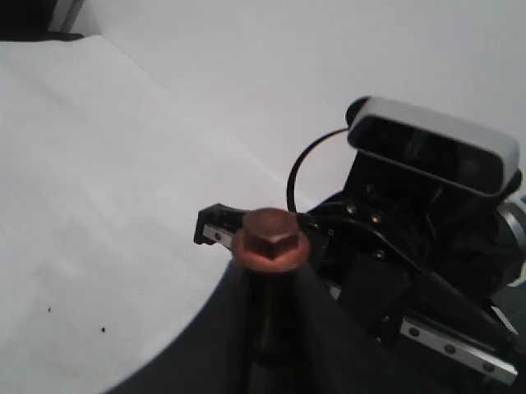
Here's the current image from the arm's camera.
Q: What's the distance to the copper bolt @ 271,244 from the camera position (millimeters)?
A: 92 mm
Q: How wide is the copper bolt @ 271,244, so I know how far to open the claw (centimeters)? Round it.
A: 2 cm
